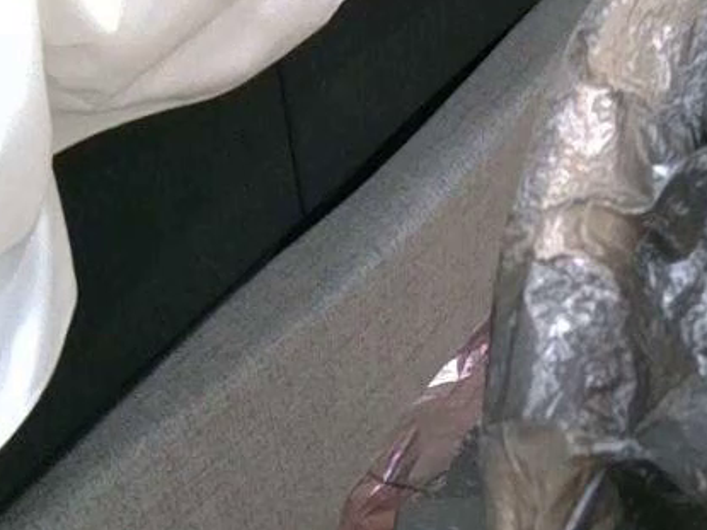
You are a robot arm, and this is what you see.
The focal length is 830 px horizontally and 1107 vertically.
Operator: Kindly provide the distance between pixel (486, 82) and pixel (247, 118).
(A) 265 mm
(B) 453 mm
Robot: A
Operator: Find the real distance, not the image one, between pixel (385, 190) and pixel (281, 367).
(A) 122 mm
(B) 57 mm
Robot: A
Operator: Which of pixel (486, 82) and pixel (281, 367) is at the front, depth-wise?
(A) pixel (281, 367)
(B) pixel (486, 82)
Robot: A
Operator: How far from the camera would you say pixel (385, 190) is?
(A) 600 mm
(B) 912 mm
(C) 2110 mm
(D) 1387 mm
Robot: A
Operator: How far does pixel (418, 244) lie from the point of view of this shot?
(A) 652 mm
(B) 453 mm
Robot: A
